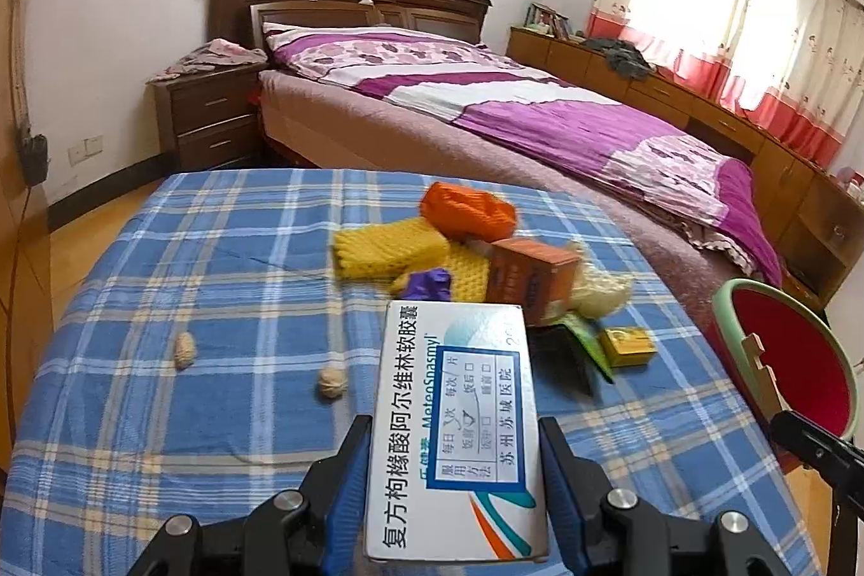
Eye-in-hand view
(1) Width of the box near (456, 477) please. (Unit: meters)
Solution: 0.048 m
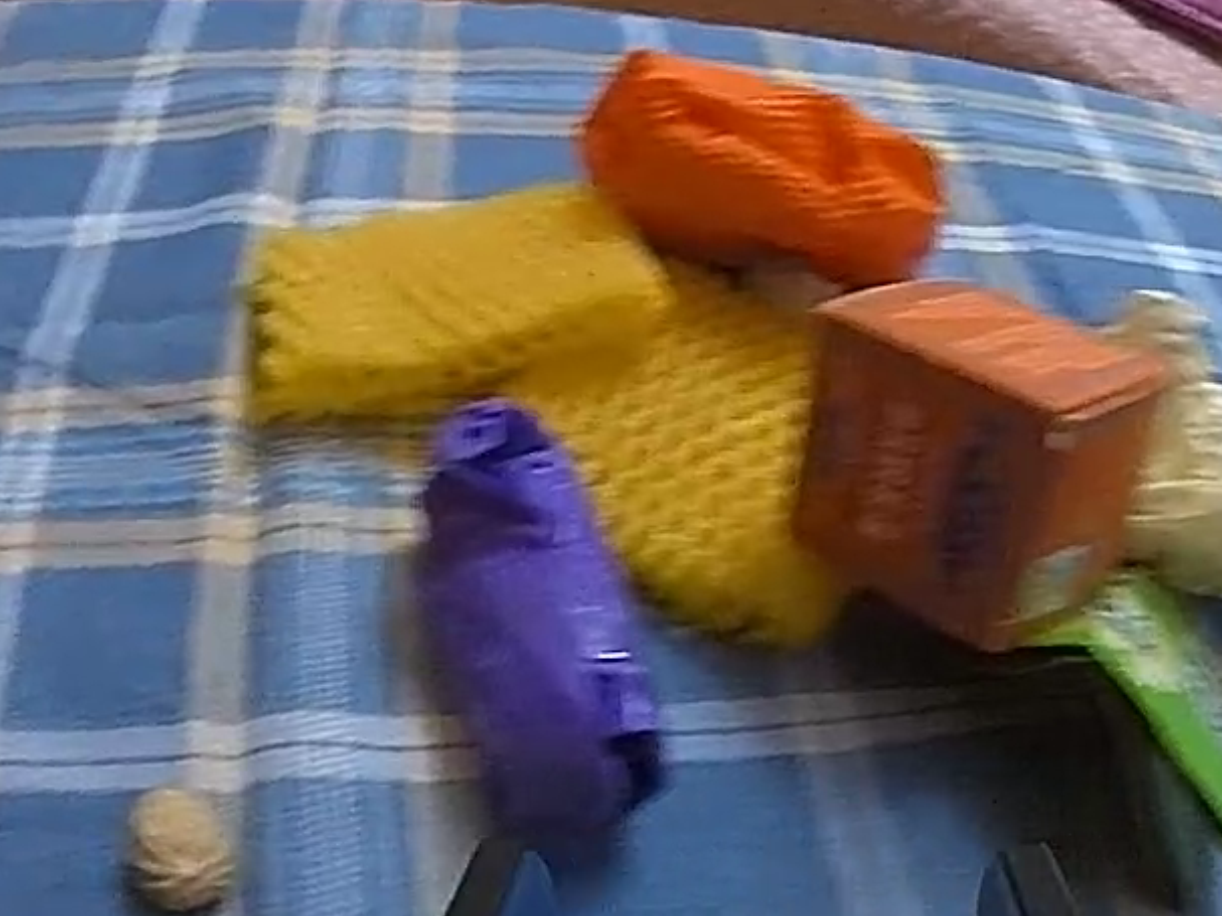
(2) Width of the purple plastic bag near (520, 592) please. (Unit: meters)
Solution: 0.034 m
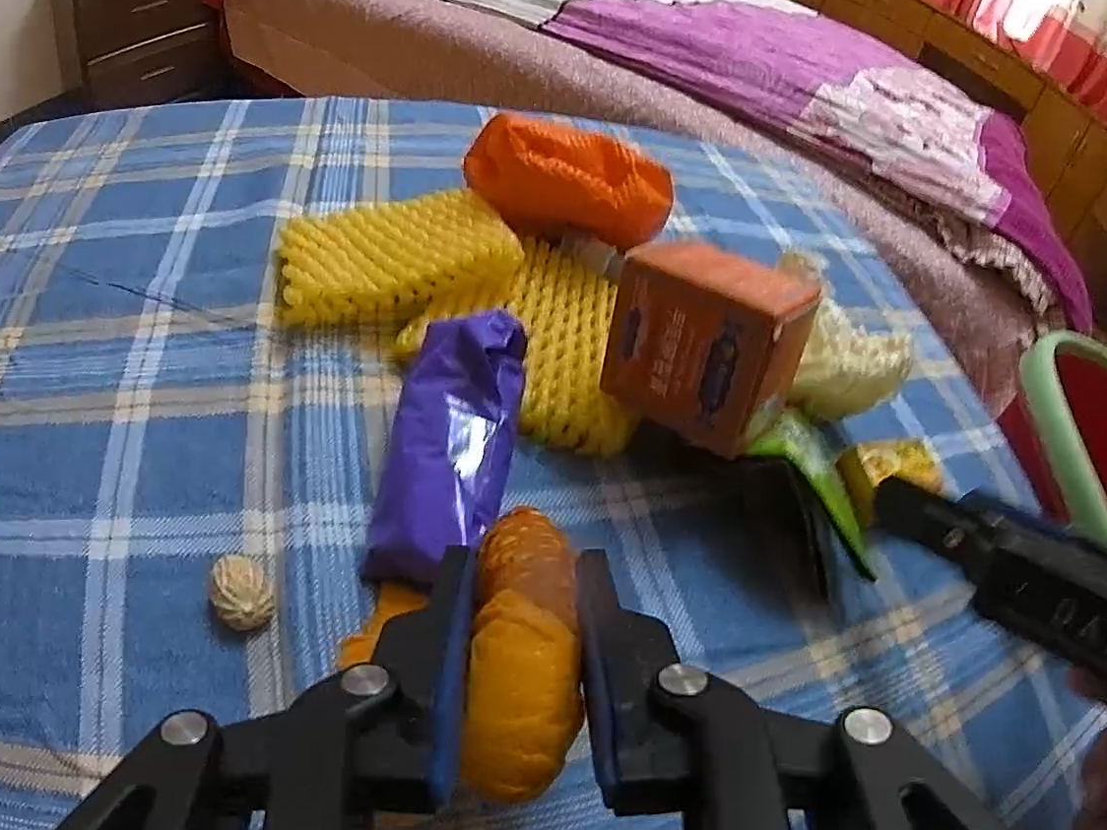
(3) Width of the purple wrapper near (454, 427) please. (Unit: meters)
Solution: 0.031 m
